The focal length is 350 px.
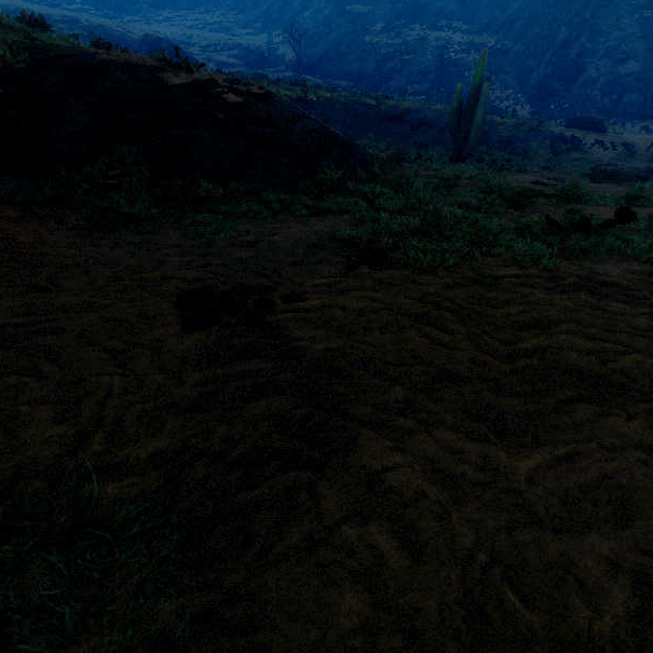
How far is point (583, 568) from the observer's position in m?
0.92

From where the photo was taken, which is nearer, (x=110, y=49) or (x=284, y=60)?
(x=110, y=49)

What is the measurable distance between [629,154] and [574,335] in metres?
26.9

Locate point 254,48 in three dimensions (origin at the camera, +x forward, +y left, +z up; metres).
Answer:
(54.20, 11.26, 43.60)

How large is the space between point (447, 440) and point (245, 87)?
8740mm

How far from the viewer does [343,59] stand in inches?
1880

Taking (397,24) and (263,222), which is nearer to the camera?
(263,222)

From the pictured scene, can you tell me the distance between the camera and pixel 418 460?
1.26m

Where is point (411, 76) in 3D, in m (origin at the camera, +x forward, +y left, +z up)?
(41.48, -10.34, 30.25)

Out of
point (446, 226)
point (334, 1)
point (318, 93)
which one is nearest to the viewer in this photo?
point (446, 226)

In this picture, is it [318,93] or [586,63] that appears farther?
[586,63]

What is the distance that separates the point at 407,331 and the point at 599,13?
57.1 m

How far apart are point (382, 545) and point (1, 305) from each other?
2733 mm

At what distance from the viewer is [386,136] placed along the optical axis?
19.9 meters

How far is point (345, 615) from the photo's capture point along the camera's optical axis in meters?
0.82

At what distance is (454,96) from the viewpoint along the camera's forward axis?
14232 millimetres

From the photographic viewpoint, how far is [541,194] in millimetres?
7430

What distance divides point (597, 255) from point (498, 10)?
67.8 m

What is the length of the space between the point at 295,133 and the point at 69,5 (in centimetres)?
9147

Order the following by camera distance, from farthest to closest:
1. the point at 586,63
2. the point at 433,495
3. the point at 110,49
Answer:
the point at 586,63
the point at 110,49
the point at 433,495

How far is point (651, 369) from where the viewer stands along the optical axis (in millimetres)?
1819

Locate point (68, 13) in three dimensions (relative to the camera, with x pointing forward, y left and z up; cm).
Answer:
(5631, 4148, 5042)

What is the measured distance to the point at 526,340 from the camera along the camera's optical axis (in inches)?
79.4
